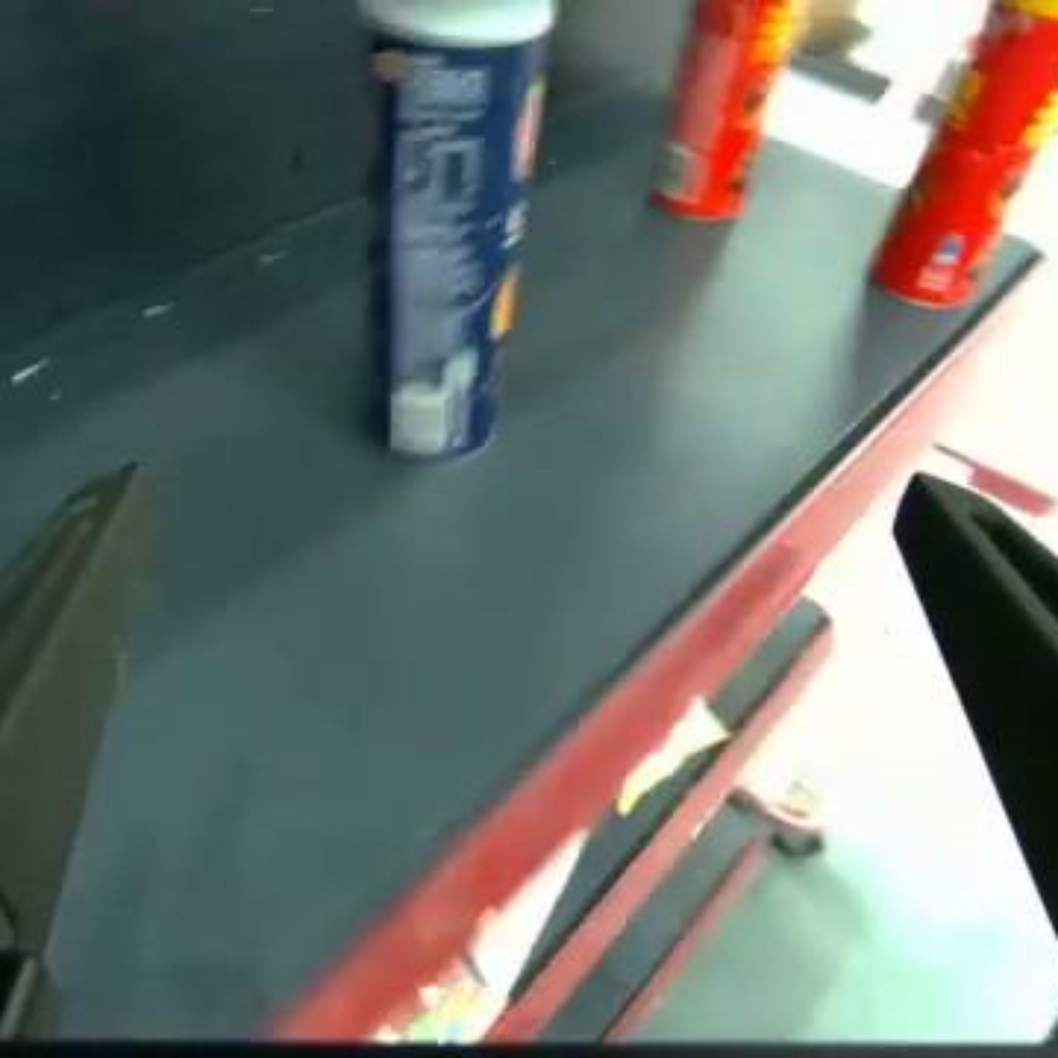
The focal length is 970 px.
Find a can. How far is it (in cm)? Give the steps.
Pixel: (739, 42)
Edge pixels: (678, 94), (761, 113)
Size in pixels = sqrt((761 - 678)^2 + (113 - 94)^2) = 85 px
Actual size: about 5.4 cm
Distance from the camera = focal length * actual size / size in pixels = 970 * 5.4 / 85 = 61.6 cm
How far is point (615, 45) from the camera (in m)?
0.680
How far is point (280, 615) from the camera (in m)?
0.410
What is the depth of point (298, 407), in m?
0.505
